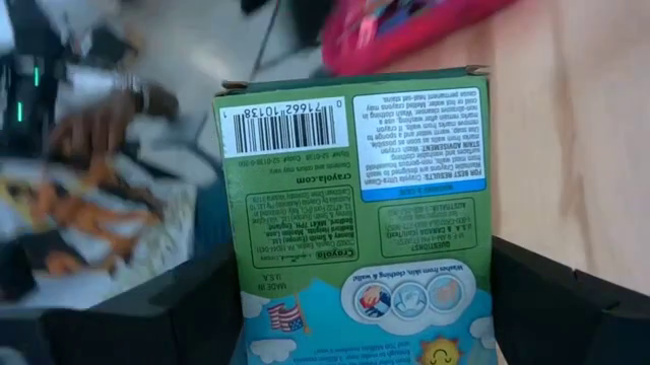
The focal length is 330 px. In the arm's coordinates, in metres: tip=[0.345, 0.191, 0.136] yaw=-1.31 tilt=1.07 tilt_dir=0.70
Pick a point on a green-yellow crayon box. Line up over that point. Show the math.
Green-yellow crayon box: at (358, 152)
Going straight down, the gripper lands at: (357, 239)
Offset right in the image ≈ 0.021 m
Offset up in the image ≈ 0.008 m
Image right, in the arm's axes = (cos(yaw), sin(yaw)) = (cos(-1.31), sin(-1.31)) = (0.258, -0.966)
Image up, in the arm's axes = (-sin(yaw), cos(yaw)) = (0.966, 0.258)
Move = offset right * image right + offset up * image up = 0.021 * (0.258, -0.966) + 0.008 * (0.966, 0.258) = (0.013, -0.018) m
Target = tip + move = (0.345, 0.191) + (0.013, -0.018) = (0.358, 0.173) m
Length of the move = sqrt(0.013^2 + (-0.018)^2) = 0.022 m
Lined up before the move (within 0.02 m)? 0.022 >= 0.02, so no
